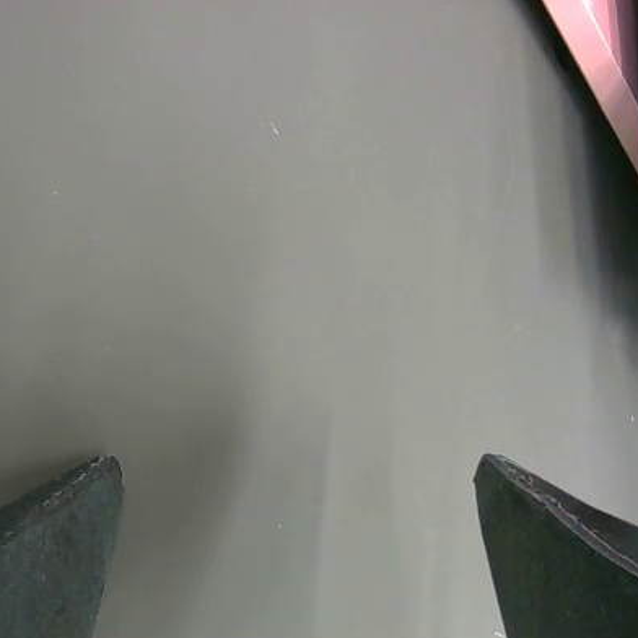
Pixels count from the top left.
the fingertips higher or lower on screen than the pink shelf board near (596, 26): lower
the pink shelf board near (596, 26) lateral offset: right: 0.137 metres
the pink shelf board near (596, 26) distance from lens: 0.290 metres
